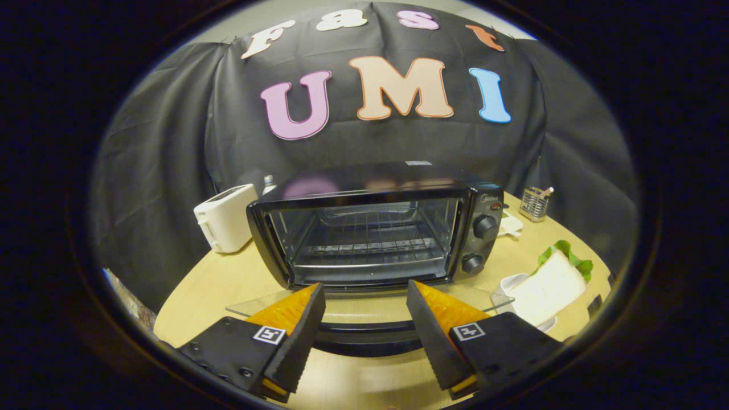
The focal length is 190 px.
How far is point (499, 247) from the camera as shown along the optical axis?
0.36m

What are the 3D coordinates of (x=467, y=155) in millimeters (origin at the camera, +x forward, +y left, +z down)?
(636, -394, -259)

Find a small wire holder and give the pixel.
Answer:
[534, 203]

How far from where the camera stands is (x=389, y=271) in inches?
11.58

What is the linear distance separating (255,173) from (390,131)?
0.59 meters

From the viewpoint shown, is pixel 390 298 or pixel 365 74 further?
pixel 365 74

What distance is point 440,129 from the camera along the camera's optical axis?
23.31 inches

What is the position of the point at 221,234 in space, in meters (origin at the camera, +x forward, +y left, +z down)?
(0.376, 0.388, 0.068)

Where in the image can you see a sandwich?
(549, 287)

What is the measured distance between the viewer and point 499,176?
67.0cm

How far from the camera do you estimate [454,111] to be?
0.55 meters

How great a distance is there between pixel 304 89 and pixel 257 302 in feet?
2.48

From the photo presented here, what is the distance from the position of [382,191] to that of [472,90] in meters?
0.73

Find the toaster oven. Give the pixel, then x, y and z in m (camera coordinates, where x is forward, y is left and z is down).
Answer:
(376, 228), at (0.408, -0.016, 0.039)

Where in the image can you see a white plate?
(508,283)

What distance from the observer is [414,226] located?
0.40 m

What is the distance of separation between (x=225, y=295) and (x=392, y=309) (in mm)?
341

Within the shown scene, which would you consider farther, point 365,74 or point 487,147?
point 487,147

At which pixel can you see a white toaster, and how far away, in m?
[225,217], 0.374 m

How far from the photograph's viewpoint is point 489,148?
2.007ft

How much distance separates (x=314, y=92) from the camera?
20.56 inches

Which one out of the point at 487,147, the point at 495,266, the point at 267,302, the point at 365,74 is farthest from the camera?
the point at 487,147
